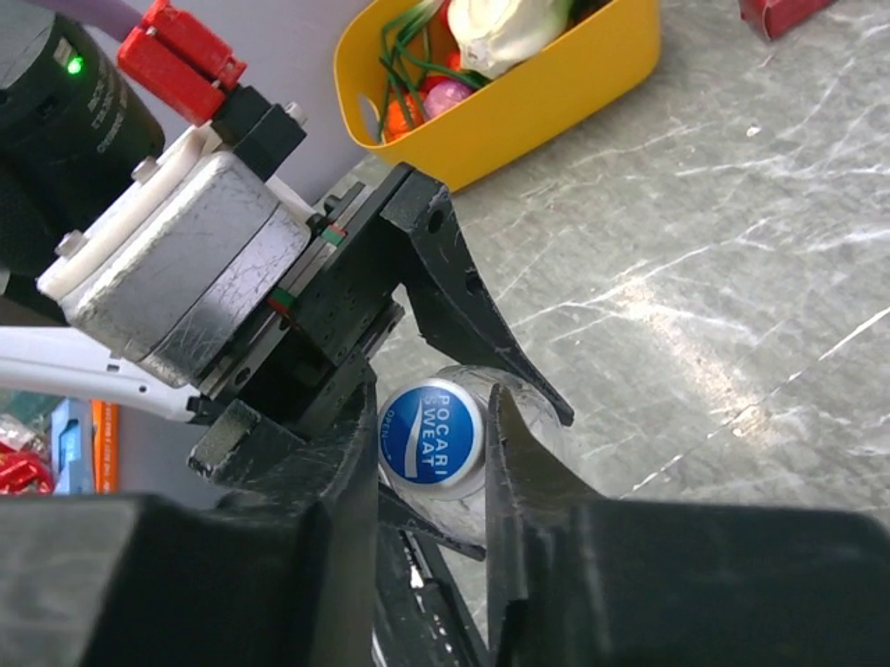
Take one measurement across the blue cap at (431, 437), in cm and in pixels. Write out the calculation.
Actual span ≈ 3.0 cm
Edges: (431, 378), (431, 495)
Span in the image = 495 - 378 = 117 px
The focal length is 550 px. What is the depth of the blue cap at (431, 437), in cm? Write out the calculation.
Distance = focal length · actual span / span in the image = 550 · 3.0 / 117 = 14.1 cm
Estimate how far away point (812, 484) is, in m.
0.365
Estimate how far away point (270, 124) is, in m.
0.110
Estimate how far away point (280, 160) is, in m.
0.113
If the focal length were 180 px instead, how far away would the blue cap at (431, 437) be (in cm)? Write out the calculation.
Distance = focal length · actual span / span in the image = 180 · 3.0 / 117 = 4.6 cm
